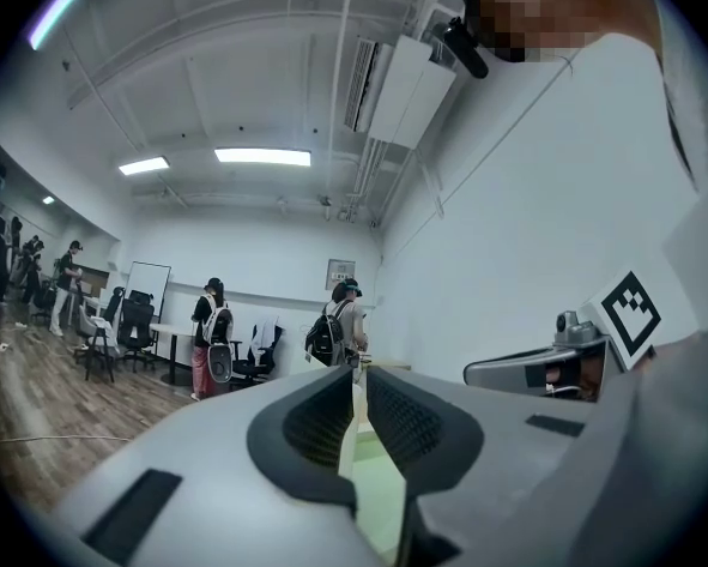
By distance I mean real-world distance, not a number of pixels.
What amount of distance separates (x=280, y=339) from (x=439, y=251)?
2.646 metres

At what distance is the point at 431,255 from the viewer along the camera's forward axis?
1615 mm

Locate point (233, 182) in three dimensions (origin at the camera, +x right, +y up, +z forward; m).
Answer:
(-2.230, 1.815, 2.725)

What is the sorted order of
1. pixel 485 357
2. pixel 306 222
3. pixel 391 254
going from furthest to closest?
pixel 306 222
pixel 391 254
pixel 485 357

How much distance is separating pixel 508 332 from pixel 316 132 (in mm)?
2942

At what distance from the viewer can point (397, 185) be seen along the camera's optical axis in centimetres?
242.2

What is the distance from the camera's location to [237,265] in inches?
113.75

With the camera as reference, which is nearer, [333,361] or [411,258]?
[333,361]

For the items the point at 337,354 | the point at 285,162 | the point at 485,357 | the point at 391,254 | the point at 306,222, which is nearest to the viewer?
the point at 485,357

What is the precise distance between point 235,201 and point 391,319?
3.494 m

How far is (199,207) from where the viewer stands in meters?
2.935

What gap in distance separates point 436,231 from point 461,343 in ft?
3.283

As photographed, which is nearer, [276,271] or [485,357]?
[485,357]

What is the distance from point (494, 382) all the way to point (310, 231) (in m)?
3.393

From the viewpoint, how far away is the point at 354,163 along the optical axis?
2245 mm

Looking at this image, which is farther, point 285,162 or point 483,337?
point 285,162

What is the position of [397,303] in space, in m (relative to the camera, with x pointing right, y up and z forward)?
(0.554, -0.265, 2.288)

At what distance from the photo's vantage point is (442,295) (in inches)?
54.87

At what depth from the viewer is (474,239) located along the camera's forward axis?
1.065 meters

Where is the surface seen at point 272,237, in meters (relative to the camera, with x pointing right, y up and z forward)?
(-1.473, 0.813, 3.080)

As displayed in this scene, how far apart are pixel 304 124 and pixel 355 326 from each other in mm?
2510

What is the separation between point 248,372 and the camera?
6.985 feet

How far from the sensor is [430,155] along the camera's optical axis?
5.600 feet
